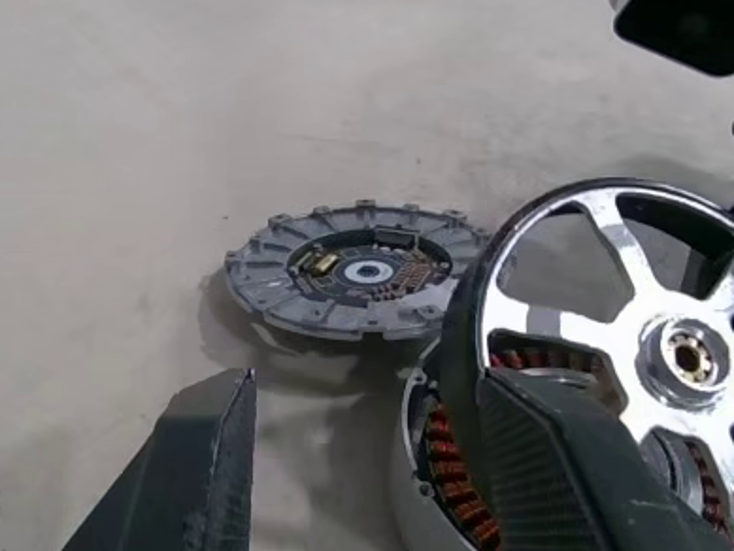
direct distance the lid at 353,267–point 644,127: 0.204 m.
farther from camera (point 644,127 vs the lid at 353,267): Point 644,127.
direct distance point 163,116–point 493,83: 0.165 m.
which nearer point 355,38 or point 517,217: Point 517,217.
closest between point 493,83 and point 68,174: Point 68,174.
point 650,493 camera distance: 0.070 m.
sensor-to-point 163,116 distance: 0.308 m.
